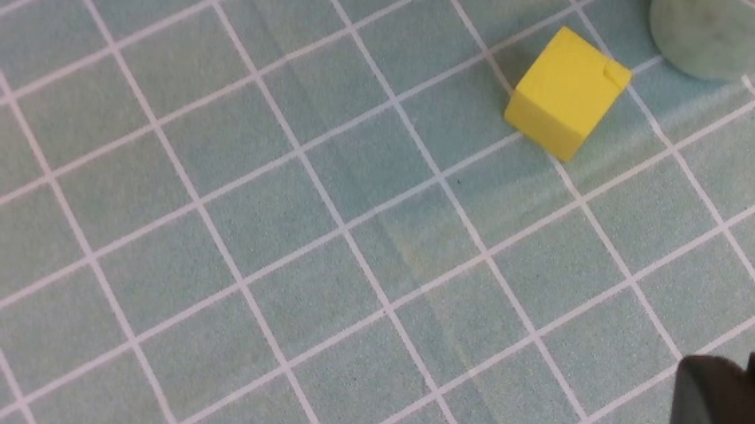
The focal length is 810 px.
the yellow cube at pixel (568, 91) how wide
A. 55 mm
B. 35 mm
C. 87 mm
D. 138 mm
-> B. 35 mm
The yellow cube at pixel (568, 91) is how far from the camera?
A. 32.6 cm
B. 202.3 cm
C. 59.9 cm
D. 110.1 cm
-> A. 32.6 cm
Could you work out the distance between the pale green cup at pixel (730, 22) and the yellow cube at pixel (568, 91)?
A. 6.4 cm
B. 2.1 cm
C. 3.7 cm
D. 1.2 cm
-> A. 6.4 cm
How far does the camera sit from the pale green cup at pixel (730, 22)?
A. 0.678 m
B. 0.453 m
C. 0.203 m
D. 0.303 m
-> D. 0.303 m
